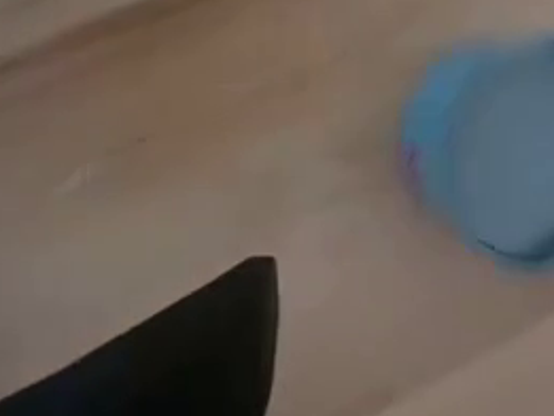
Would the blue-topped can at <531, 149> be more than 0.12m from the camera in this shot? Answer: Yes.
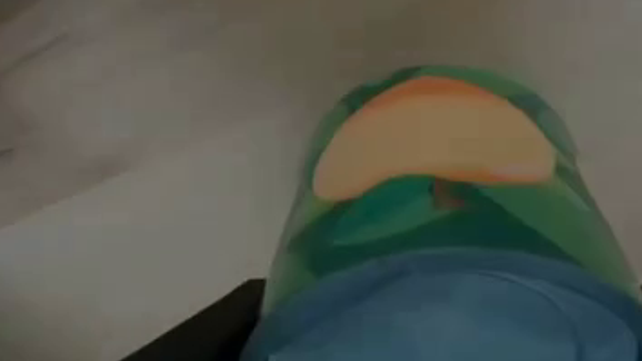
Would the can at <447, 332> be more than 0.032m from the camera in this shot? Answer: Yes.
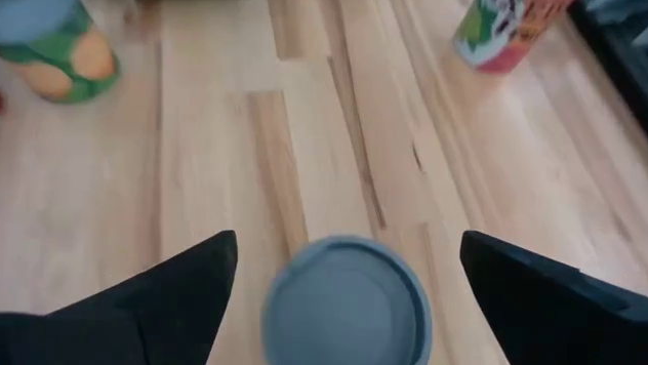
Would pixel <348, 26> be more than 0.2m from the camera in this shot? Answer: Yes.
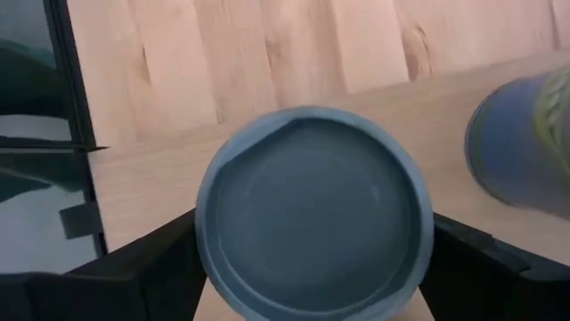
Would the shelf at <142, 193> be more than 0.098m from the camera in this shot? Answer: Yes.
